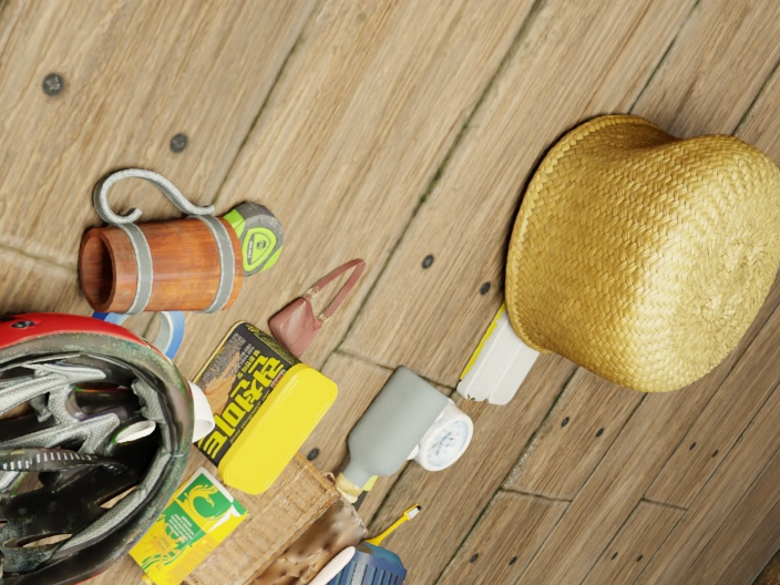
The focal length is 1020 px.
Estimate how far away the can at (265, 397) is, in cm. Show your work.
Edges: (310, 366), (225, 485)
Physical span ≈ 13.8 cm
Span in the image = √((310 - 225)² + (485 - 366)²) = 146 px
Depth = focal length · physical span / span in the image = 1020 · 13.8 / 146 = 96.4 cm
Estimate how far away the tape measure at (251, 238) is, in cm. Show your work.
Edges: (244, 201), (270, 267)
Physical span ≈ 6.2 cm
Span in the image = √((270 - 244)² + (267 - 201)²) = 71 px
Depth = focal length · physical span / span in the image = 1020 · 6.2 / 71 = 89.1 cm
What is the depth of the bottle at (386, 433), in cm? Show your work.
Edges: (425, 379), (343, 493)
Physical span ≈ 16.0 cm
Span in the image = √((425 - 343)² + (493 - 379)²) = 140 px
Depth = focal length · physical span / span in the image = 1020 · 16.0 / 140 = 116.6 cm
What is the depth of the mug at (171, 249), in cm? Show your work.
Edges: (78, 258), (242, 258)
Physical span ≈ 13.2 cm
Span in the image = 242 - 78 = 164 px
Depth = focal length · physical span / span in the image = 1020 · 13.2 / 164 = 82.1 cm
